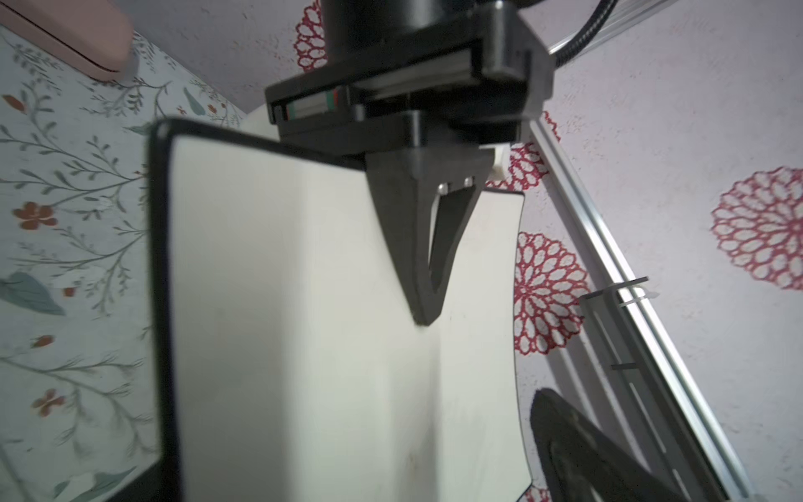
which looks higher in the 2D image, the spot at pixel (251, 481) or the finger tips In the 2D image, the finger tips appear higher than the spot at pixel (251, 481).
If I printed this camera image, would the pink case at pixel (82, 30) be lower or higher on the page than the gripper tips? In the camera image, the pink case at pixel (82, 30) appears higher than the gripper tips.
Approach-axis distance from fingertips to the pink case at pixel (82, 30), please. Roughly 21.2 centimeters ahead of the tips.
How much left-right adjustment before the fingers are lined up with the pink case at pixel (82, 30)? I'd say 24.9 centimeters to the left.
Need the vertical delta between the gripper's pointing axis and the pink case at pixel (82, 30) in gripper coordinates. 12.9 centimeters up relative to the gripper axis.
